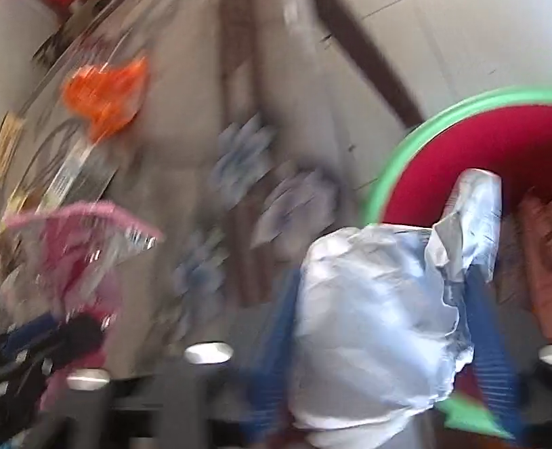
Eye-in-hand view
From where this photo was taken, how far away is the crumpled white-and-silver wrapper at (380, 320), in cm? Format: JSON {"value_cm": 10.7}
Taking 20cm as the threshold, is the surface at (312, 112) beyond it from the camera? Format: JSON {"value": true}
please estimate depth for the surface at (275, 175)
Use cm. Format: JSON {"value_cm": 27.3}
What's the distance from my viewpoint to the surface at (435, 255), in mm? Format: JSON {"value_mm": 117}
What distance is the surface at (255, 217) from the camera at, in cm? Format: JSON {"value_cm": 27.5}
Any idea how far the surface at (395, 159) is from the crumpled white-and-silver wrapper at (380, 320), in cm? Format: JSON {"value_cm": 21.3}
